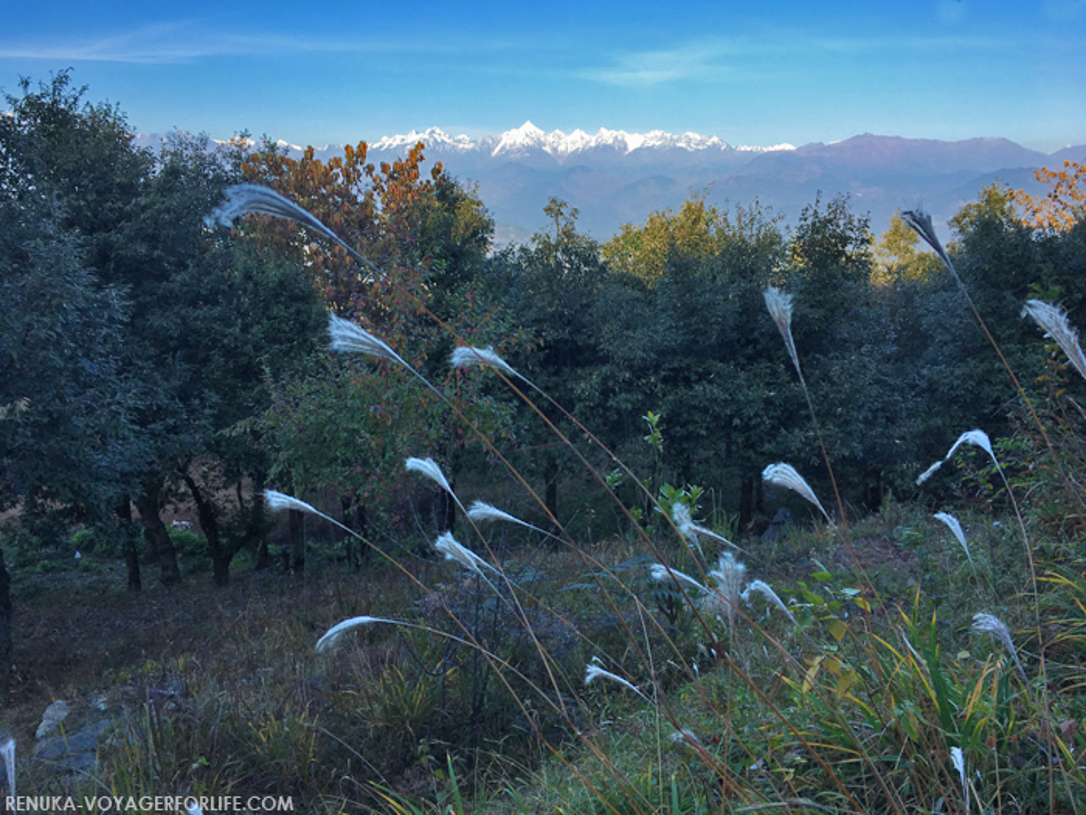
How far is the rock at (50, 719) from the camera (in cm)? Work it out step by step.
Opposite edges: (67, 702), (35, 735)
Actual span: about 36.4 cm
Apparent span = sqrt((67 - 35)^2 + (735 - 702)^2) = 46 px
Focal length: about 620 px
Depth = focal length * actual span / apparent span = 620 * 36.4 / 46 = 490.6 cm
